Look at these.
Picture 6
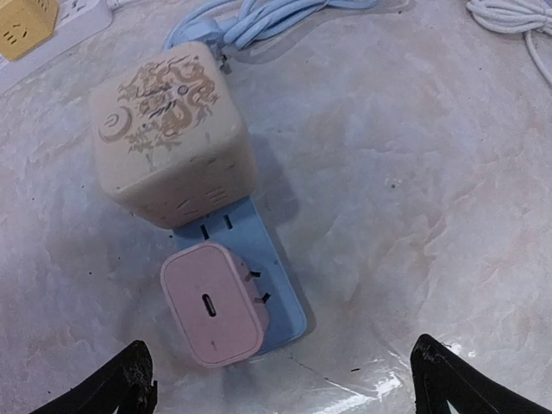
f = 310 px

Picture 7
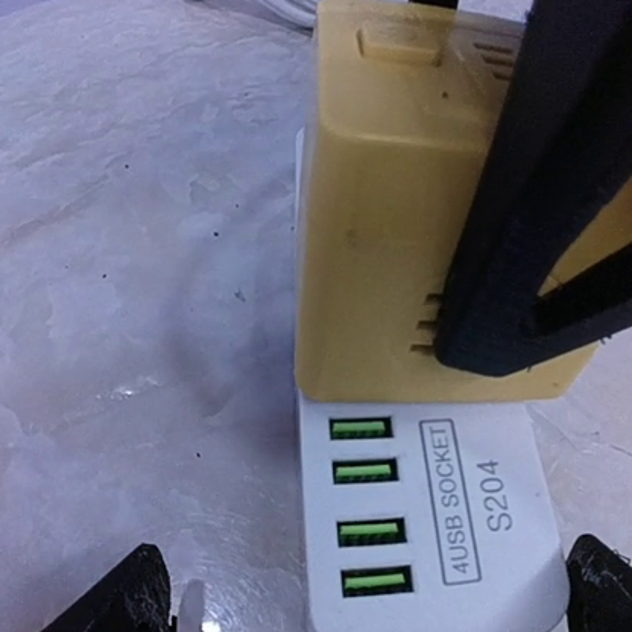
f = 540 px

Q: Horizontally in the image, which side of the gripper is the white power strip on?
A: right
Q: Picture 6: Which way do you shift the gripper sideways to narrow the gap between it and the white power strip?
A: left
